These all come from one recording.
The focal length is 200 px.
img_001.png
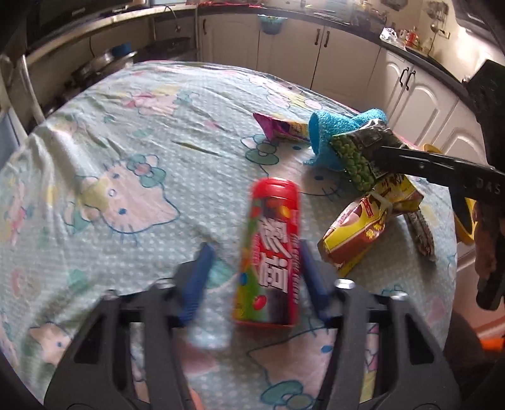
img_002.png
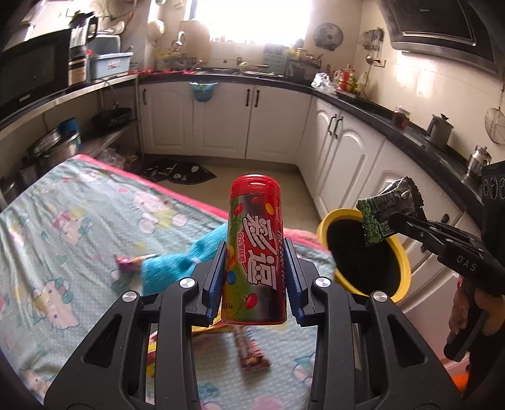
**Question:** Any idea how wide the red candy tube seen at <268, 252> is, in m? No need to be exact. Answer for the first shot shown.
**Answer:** ~0.03 metres.

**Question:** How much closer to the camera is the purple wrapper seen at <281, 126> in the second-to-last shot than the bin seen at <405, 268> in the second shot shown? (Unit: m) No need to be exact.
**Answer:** 0.17 metres.

